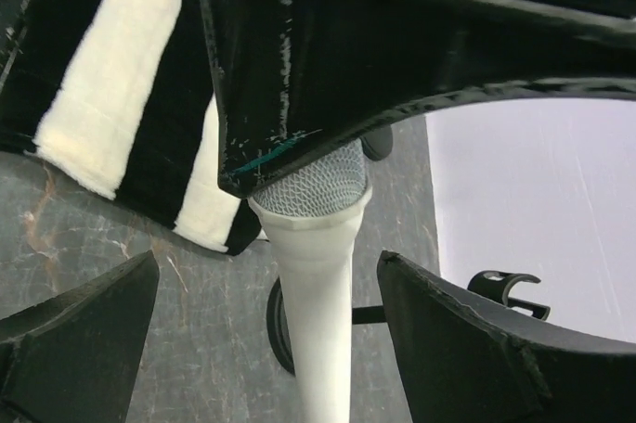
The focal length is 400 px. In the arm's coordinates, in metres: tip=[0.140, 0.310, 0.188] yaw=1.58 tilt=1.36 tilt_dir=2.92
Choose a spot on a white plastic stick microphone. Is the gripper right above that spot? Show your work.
White plastic stick microphone: pixel (309, 208)
Going straight down, the gripper lands at: (72, 307)
Gap right in the picture ~ 0.002 m
Gap up in the picture ~ 0.016 m
Picture right, in the arm's axes = (cos(yaw), sin(yaw)) = (cos(1.58), sin(1.58)) = (-0.009, 1.000)
Picture up, in the arm's axes = (-sin(yaw), cos(yaw)) = (-1.000, -0.009)
Move = gap right * picture right + gap up * picture up = 0.002 * (-0.009, 1.000) + 0.016 * (-1.000, -0.009) = (-0.016, 0.002) m
Target = tip + move = (0.140, 0.310) + (-0.016, 0.002) = (0.124, 0.312) m
Length of the move = sqrt((-0.016)**2 + 0.002**2) = 0.016 m
Lined up (within 0.02 m)? 0.016 < 0.02, so yes
